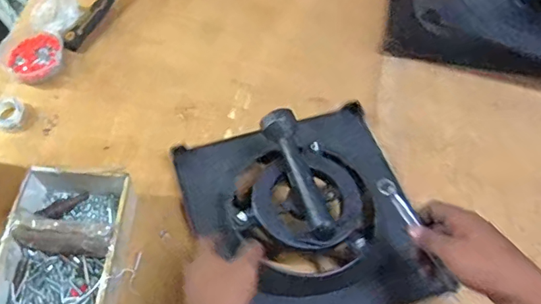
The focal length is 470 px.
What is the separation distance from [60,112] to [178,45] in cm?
24.9

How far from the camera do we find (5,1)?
1.208m

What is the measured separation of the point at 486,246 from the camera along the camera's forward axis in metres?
0.501

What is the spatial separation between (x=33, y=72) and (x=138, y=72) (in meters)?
0.178

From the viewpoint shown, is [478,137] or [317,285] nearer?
[317,285]

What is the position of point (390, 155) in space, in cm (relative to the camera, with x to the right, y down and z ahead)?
(17.0, 0.6, 75.5)

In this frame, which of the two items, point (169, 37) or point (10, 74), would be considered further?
point (169, 37)

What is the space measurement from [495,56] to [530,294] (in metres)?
0.489

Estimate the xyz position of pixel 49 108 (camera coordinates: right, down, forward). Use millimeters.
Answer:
(-371, -74, 739)

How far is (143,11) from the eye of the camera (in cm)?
87.0

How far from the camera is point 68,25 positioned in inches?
31.30

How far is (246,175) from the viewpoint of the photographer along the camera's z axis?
0.668 metres

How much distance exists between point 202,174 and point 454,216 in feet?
1.031

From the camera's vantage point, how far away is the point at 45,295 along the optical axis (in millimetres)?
567

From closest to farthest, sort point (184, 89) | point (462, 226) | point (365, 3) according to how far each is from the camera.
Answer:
point (462, 226) → point (184, 89) → point (365, 3)

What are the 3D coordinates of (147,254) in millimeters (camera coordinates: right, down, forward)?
(-171, 142, 630)

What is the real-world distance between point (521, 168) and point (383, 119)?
0.675 ft

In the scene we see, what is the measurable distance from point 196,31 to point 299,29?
0.609 ft

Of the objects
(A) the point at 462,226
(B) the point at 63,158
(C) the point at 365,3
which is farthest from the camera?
(C) the point at 365,3

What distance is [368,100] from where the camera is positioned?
809 mm

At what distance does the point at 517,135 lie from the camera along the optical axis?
2.674 feet

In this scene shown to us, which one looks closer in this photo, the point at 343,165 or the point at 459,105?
the point at 343,165

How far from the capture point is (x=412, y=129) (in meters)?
0.784
